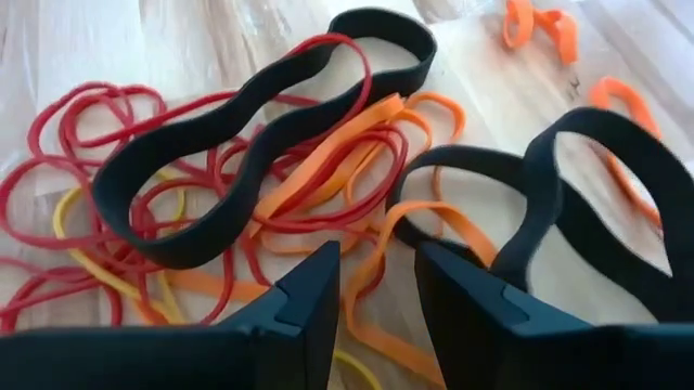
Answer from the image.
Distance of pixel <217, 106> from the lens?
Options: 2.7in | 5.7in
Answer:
5.7in
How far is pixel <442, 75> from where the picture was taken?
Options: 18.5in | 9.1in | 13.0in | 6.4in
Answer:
6.4in
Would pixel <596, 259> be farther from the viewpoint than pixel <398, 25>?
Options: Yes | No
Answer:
No
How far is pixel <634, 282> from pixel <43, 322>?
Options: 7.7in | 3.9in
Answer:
7.7in
